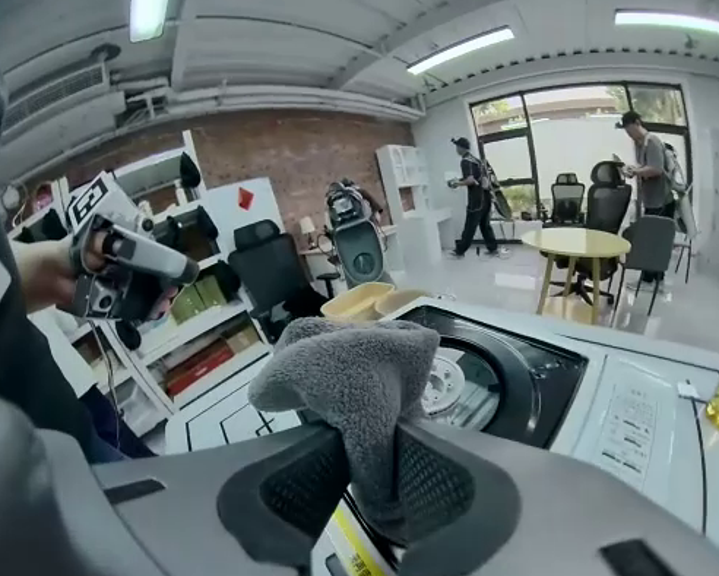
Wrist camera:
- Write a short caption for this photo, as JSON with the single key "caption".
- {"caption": "A gripper holds a grey cloth over a top-loading washing machine in a bright room with people in the background"}
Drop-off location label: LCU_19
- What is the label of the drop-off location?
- The drop-off location label is LCU_19.
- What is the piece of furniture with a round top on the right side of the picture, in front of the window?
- It is a yellow table with wooden legs.
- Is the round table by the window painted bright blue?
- No, the round table is a pale yellow colour.
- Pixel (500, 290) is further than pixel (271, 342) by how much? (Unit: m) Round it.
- by 0.7 m
